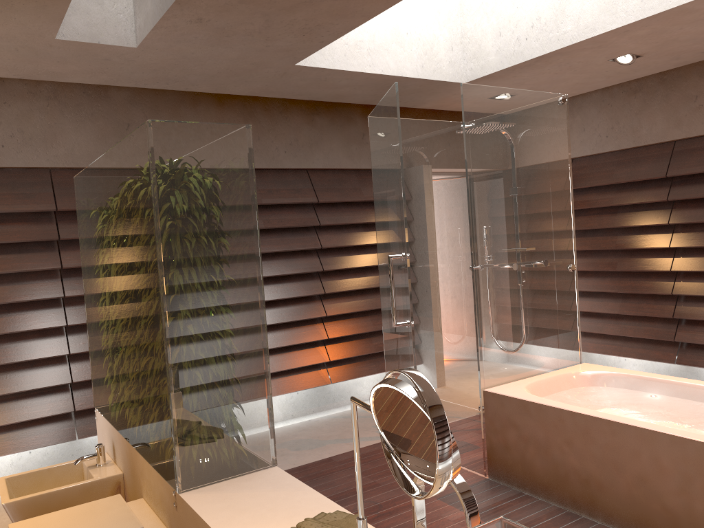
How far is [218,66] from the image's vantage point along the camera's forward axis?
147 inches

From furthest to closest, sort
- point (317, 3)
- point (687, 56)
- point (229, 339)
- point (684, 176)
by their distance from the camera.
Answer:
point (684, 176)
point (687, 56)
point (317, 3)
point (229, 339)

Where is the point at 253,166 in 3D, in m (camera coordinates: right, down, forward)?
(-0.34, -0.34, 2.11)

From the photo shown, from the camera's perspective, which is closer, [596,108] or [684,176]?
[684,176]

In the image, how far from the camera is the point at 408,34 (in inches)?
169

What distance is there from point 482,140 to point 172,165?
6.57 ft

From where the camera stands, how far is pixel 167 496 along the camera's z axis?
209cm

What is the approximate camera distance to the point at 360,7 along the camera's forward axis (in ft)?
9.66

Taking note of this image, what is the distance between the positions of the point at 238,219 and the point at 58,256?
2.47 m

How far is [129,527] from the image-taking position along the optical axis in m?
2.05

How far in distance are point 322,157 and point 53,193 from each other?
82.2 inches

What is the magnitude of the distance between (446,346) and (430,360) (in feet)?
0.56

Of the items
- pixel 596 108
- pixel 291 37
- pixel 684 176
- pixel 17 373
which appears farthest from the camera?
pixel 596 108

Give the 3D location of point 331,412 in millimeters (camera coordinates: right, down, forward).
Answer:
(-172, 1264, 5177)

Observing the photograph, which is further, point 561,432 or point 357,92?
point 357,92

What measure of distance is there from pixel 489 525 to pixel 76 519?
1.60 m

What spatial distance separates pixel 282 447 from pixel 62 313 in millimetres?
1713

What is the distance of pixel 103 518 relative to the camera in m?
2.14

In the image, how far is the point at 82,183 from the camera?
2927mm

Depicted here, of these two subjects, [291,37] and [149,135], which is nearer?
[149,135]

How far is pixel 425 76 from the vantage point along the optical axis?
4388 mm

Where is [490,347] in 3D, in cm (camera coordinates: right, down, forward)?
(78, 47, 345)

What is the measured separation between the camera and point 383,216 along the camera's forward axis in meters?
3.82
